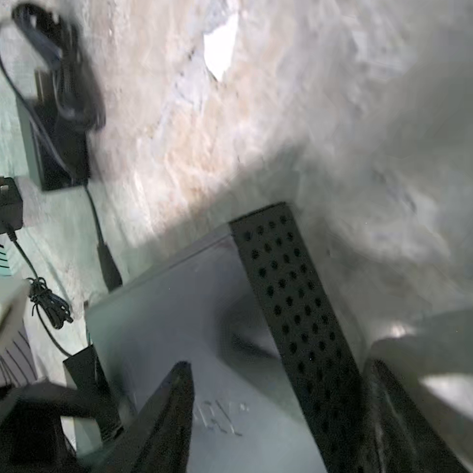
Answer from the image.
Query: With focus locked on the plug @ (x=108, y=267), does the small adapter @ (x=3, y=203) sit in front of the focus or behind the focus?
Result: behind the focus
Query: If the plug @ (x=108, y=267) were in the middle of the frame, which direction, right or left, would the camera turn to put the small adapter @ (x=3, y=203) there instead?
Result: left
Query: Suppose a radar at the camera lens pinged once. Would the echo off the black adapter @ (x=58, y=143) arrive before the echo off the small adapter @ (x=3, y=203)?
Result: yes
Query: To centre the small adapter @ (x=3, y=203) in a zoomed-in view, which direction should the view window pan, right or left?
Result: left
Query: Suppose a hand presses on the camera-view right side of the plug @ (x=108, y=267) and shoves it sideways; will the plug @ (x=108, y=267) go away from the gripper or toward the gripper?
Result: away from the gripper
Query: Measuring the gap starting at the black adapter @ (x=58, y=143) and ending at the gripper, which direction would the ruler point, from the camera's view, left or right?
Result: right
